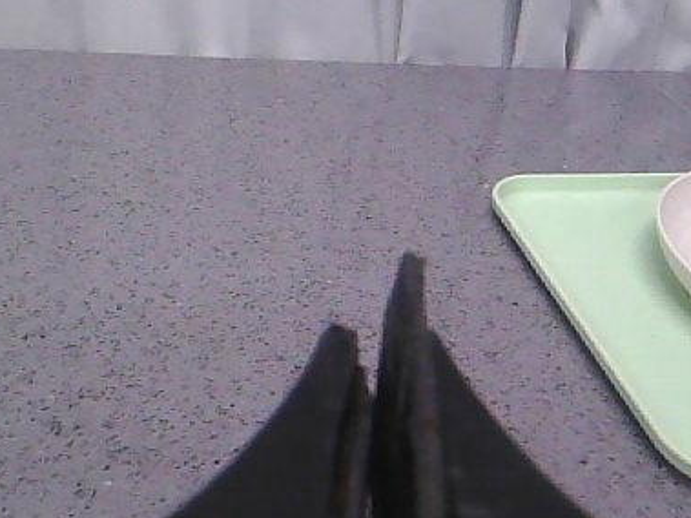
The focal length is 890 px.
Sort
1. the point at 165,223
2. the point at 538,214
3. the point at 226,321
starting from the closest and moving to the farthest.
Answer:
the point at 226,321, the point at 165,223, the point at 538,214

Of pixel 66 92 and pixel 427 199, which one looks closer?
pixel 427 199

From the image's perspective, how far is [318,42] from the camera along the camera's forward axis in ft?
2.494

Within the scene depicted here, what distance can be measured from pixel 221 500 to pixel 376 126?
23.29 inches

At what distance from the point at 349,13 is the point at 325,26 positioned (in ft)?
0.075

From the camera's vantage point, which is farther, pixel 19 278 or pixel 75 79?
pixel 75 79

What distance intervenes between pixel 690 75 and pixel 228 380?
0.611 m

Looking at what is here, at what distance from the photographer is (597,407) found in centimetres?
40.8

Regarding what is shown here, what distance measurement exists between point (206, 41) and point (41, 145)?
0.211 metres

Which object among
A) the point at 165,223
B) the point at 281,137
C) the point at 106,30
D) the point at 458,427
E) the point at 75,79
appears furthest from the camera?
the point at 106,30

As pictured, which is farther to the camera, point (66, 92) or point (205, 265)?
point (66, 92)

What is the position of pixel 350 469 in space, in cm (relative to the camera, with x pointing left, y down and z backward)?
(-0.1, 2.1, -9.4)

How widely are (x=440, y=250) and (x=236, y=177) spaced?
0.468ft

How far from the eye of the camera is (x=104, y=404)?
1.263 ft

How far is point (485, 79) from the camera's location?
768 millimetres

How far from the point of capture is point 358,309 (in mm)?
456

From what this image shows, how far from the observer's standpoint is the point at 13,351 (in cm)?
40.9

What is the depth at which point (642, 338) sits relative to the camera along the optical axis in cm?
45.2

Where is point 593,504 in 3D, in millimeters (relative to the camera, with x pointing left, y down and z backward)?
(-98, 97, -360)

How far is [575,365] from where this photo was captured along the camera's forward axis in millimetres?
432

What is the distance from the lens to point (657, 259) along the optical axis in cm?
51.8

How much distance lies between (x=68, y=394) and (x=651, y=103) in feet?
1.842

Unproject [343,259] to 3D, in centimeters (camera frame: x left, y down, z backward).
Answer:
(0.1, 0.0, -49.5)
